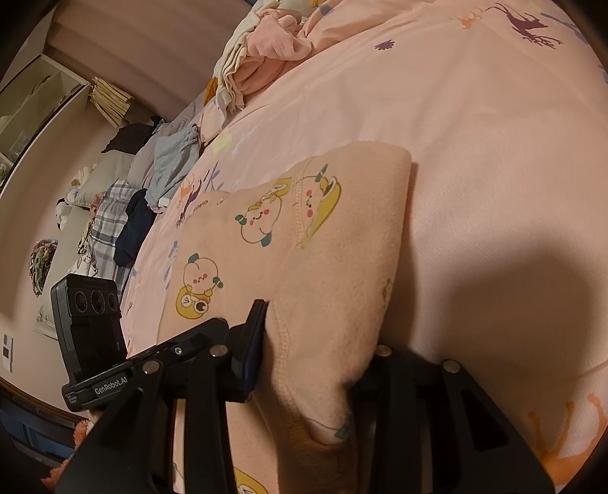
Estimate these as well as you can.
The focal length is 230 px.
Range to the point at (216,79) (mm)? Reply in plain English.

Around 644 millimeters.

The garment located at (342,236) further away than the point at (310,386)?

yes

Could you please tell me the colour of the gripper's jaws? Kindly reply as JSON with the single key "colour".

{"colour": "black"}

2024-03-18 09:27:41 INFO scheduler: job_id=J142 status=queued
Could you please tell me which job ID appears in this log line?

The job ID in the log line is J142.

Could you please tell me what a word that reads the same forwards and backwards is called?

A word that reads the same forwards and backwards is called a palindrome.

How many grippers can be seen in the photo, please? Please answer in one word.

One

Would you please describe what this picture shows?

A gripper is holding a piece of soft fabric printed with cartoon characters over a bed with patterned bedding, with a pile of clothes and other cloth in the background.

